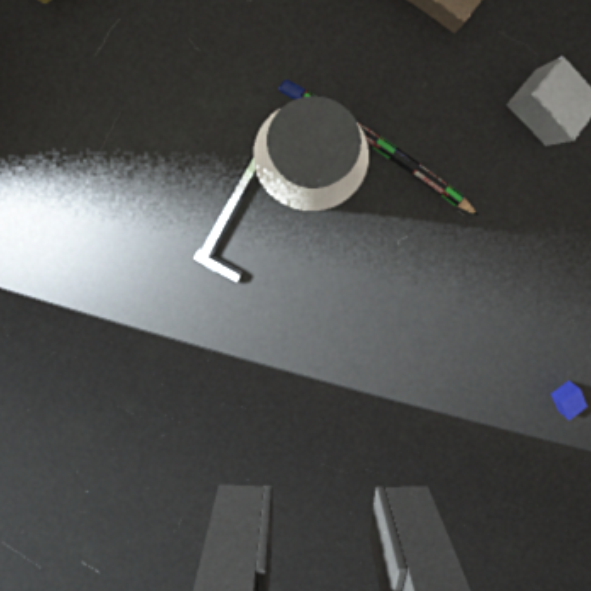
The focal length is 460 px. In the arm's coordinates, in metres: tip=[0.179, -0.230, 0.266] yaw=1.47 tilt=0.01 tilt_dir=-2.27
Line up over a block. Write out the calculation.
Block: at (569, 399)
Where the gripper would land: (310, 337)
Error right in the image ≈ 0.187 m
Error up in the image ≈ -0.034 m
Image right, in the arm's axes = (cos(yaw), sin(yaw)) = (cos(1.47), sin(1.47)) = (0.101, 0.995)
Image up, in the arm's axes = (-sin(yaw), cos(yaw)) = (-0.995, 0.101)
Move = error right · image right + error up · image up = 0.187 · (0.101, 0.995) + (-0.034) · (-0.995, 0.101) = (0.053, 0.183) m
Goal = tip + move = (0.179, -0.230) + (0.053, 0.183) = (0.232, -0.047) m
Distance to move = √(0.053² + 0.183²) = 0.191 m
Lined up to begin with (within 0.02 m)? 0.191 ≥ 0.02, so no
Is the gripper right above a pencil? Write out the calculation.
Pencil: at (394, 155)
Where the gripper would land: (310, 337)
Error right in the image ≈ 0.046 m
Error up in the image ≈ 0.115 m
Image right, in the arm's axes = (cos(yaw), sin(yaw)) = (cos(1.47), sin(1.47)) = (0.101, 0.995)
Image up, in the arm's axes = (-sin(yaw), cos(yaw)) = (-0.995, 0.101)
Move = error right · image right + error up · image up = 0.046 · (0.101, 0.995) + 0.115 · (-0.995, 0.101) = (-0.110, 0.057) m
Goal = tip + move = (0.179, -0.230) + (-0.110, 0.057) = (0.069, -0.173) m
Distance to move = √((-0.110)² + 0.057²) = 0.124 m
Lined up (within 0.02 m)? 0.124 ≥ 0.02, so no
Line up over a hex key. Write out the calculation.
Hex key: at (223, 225)
Where the gripper would land: (310, 337)
Error right in the image ≈ -0.054 m
Error up in the image ≈ 0.070 m
Image right, in the arm's axes = (cos(yaw), sin(yaw)) = (cos(1.47), sin(1.47)) = (0.101, 0.995)
Image up, in the arm's axes = (-sin(yaw), cos(yaw)) = (-0.995, 0.101)
Move = error right · image right + error up · image up = -0.054 · (0.101, 0.995) + 0.070 · (-0.995, 0.101) = (-0.075, -0.047) m
Goal = tip + move = (0.179, -0.230) + (-0.075, -0.047) = (0.104, -0.277) m
Distance to move = √((-0.075)² + (-0.047)²) = 0.089 m
Lined up to begin with (within 0.02 m)? 0.089 ≥ 0.02, so no
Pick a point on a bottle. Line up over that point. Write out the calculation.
Bottle: at (311, 153)
Where the gripper would land: (310, 337)
Error right in the image ≈ -0.005 m
Error up in the image ≈ 0.100 m
Image right, in the arm's axes = (cos(yaw), sin(yaw)) = (cos(1.47), sin(1.47)) = (0.101, 0.995)
Image up, in the arm's axes = (-sin(yaw), cos(yaw)) = (-0.995, 0.101)
Move = error right · image right + error up · image up = -0.005 · (0.101, 0.995) + 0.100 · (-0.995, 0.101) = (-0.100, 0.005) m
Goal = tip + move = (0.179, -0.230) + (-0.100, 0.005) = (0.079, -0.225) m
Distance to move = √((-0.100)² + 0.005²) = 0.100 m
Lined up to begin with (within 0.02 m)? 0.100 ≥ 0.02, so no
